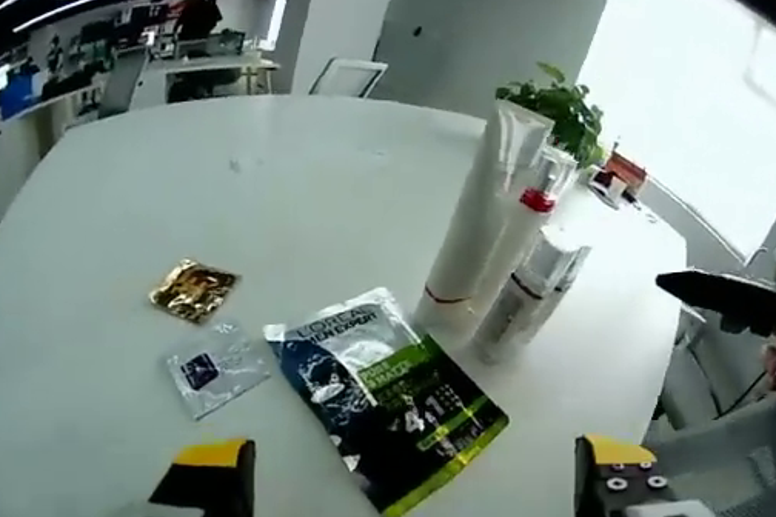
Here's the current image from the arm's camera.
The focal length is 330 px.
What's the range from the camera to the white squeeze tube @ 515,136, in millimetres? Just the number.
175
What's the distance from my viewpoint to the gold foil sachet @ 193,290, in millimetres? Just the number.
234
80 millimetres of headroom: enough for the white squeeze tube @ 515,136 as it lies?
No
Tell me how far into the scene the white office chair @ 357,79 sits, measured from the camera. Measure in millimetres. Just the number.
1127
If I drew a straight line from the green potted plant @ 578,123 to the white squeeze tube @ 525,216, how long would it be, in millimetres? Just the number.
789
